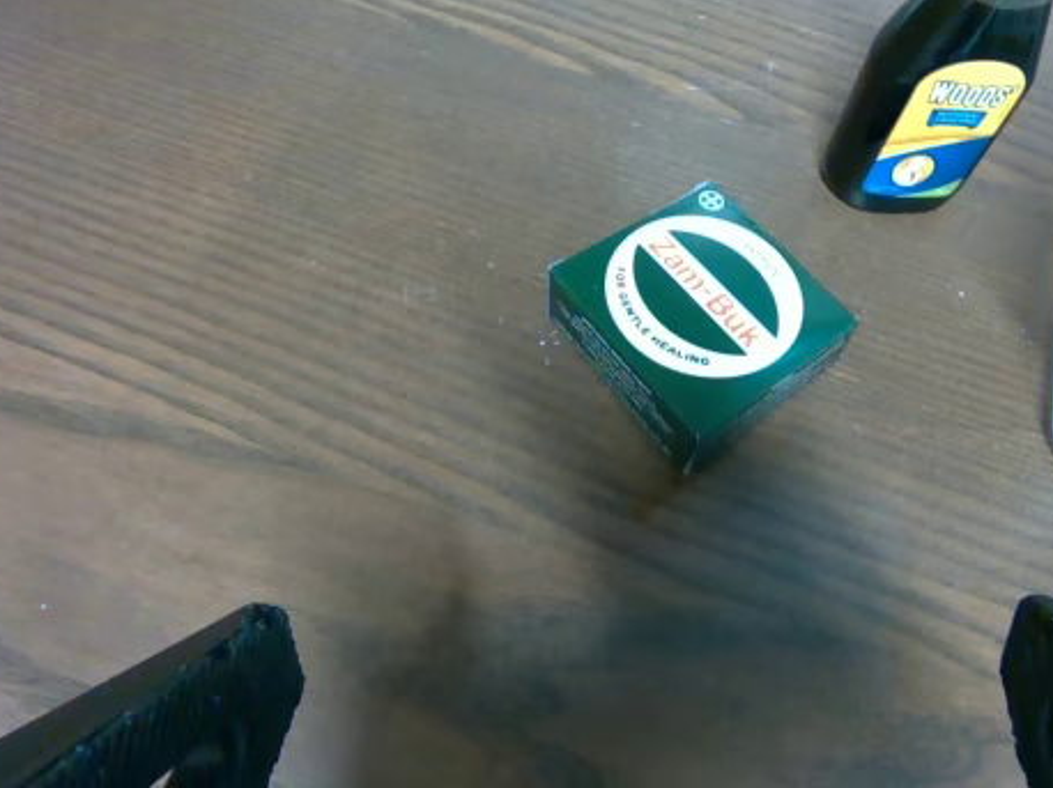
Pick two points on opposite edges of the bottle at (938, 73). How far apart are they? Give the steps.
Actual size ≈ 4.9 cm
Endpoints: (872, 44), (1013, 107)
Size in the image = √((1013 − 872)² + (107 − 44)²) = 154 px
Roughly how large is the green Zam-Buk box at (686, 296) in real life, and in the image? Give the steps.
Actual size ≈ 6.6 cm
Endpoints: (630, 227), (775, 406)
Size in the image = √((775 − 630)² + (406 − 227)²) = 230 px
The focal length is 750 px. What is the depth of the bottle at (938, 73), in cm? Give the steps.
Depth = focal length × actual size ÷ size in the image = 750 × 4.9 ÷ 154 = 23.9 cm
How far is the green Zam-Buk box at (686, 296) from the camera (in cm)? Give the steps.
Depth = focal length × actual size ÷ size in the image = 750 × 6.6 ÷ 230 = 21.5 cm
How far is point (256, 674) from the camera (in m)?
0.087
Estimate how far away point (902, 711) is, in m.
0.184
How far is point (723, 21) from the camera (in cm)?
31.8
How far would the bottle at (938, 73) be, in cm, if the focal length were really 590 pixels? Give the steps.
Depth = focal length × actual size ÷ size in the image = 590 × 4.9 ÷ 154 = 18.8 cm
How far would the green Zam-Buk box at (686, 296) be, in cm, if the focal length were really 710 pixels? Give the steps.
Depth = focal length × actual size ÷ size in the image = 710 × 6.6 ÷ 230 = 20.4 cm
